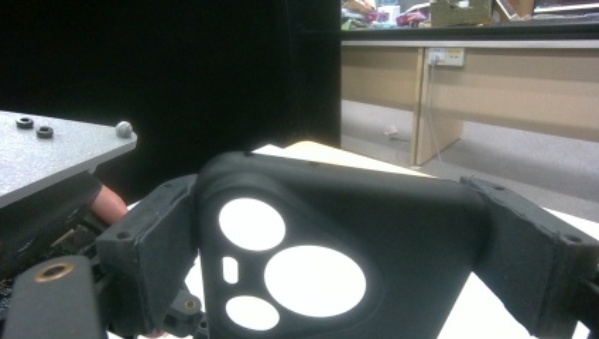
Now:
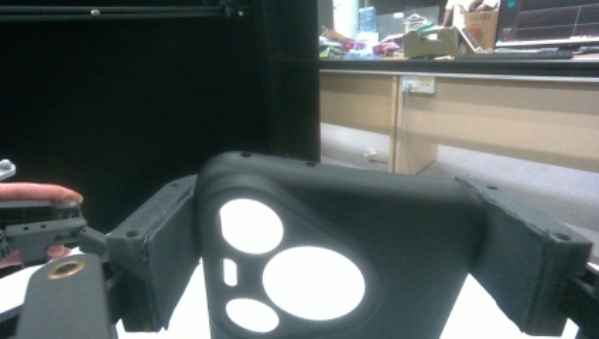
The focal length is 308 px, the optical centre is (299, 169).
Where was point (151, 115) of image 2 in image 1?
[171, 90]
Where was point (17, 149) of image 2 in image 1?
hidden
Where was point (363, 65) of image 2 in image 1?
[388, 35]
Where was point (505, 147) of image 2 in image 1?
[538, 123]
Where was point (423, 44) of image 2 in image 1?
[452, 12]
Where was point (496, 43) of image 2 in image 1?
[535, 9]
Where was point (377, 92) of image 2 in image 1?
[401, 66]
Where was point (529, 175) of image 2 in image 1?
[562, 154]
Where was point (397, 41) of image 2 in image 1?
[423, 11]
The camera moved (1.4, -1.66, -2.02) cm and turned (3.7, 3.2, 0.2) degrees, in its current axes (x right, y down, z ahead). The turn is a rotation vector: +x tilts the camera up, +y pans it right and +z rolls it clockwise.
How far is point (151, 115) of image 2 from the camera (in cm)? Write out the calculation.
In image 1: (171, 90)
Lens distortion: small
Without the rotation = (171, 90) rotated by (-3.7, -3.2, -0.2) degrees = (152, 110)
Disparity in y = 110 − 115 = -5 px, too small to triangulate
Depth ≈ 121.3 cm
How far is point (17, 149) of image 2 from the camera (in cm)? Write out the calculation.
In image 1: hidden, so can't triangulate
Depth ≈ 93.2 cm
